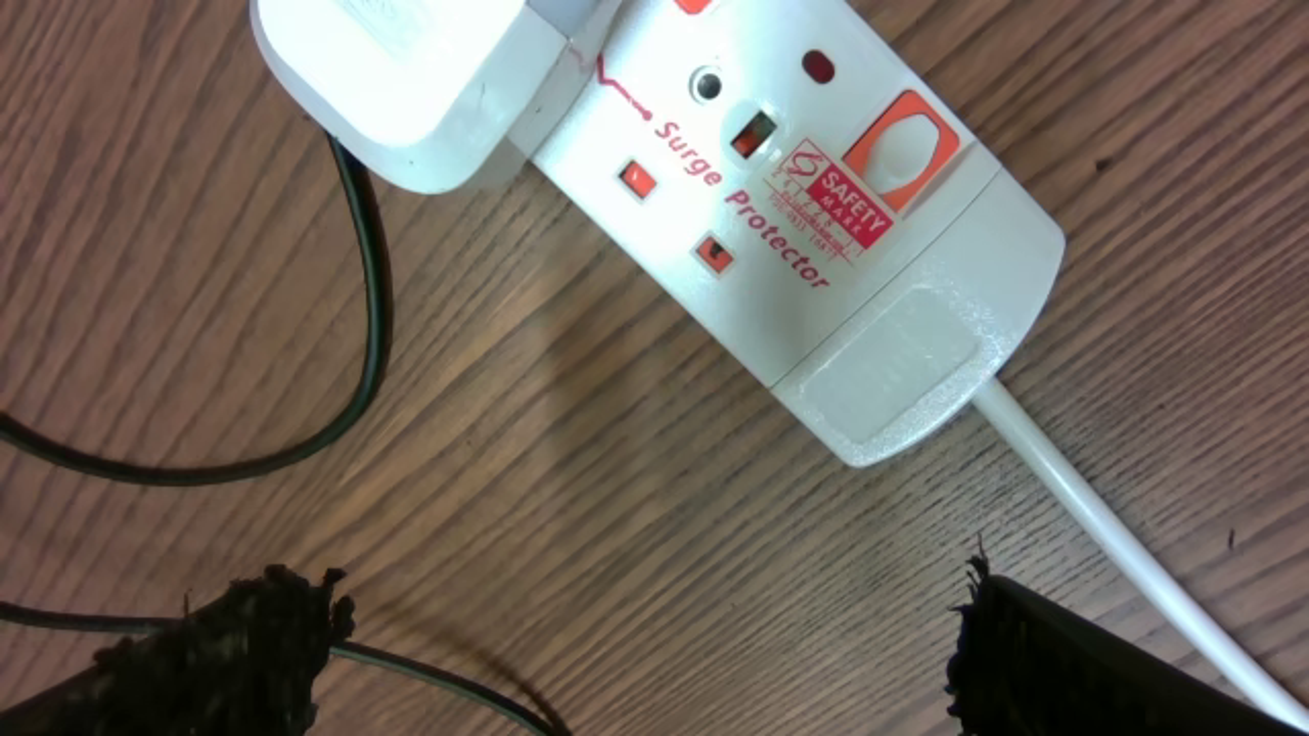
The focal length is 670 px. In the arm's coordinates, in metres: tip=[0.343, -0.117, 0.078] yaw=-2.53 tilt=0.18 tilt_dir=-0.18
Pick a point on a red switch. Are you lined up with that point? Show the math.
Red switch: pixel (643, 182)
Spot straight below the gripper: (692, 401)
Gap right in the image ≈ -0.010 m
Gap up in the image ≈ 0.057 m
Image right, in the arm's axes = (cos(yaw), sin(yaw)) = (cos(-2.53), sin(-2.53)) = (-0.819, -0.574)
Image up, in the arm's axes = (-sin(yaw), cos(yaw)) = (0.574, -0.819)
Move = gap right × image right + gap up × image up = -0.010 × (-0.819, -0.574) + 0.057 × (0.574, -0.819) = (0.041, -0.041) m
New position = tip + move = (0.343, -0.117) + (0.041, -0.041) = (0.384, -0.158) m
Distance to move = √(0.041² + (-0.041)²) = 0.058 m
Lined up (within 0.02 m)? 0.058 ≥ 0.02, so no
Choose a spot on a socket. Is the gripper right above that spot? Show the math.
Socket: pixel (819, 225)
Spot straight below the gripper: (692, 401)
Gap right in the image ≈ 0.026 m
Gap up in the image ≈ 0.050 m
Image right, in the arm's axes = (cos(yaw), sin(yaw)) = (cos(-2.53), sin(-2.53)) = (-0.819, -0.574)
Image up, in the arm's axes = (-sin(yaw), cos(yaw)) = (0.574, -0.819)
Move = gap right × image right + gap up × image up = 0.026 × (-0.819, -0.574) + 0.050 × (0.574, -0.819) = (0.007, -0.056) m
New position = tip + move = (0.343, -0.117) + (0.007, -0.056) = (0.350, -0.173) m
Distance to move = √(0.007² + (-0.056)²) = 0.056 m
Lined up (within 0.02 m)? 0.056 ≥ 0.02, so no
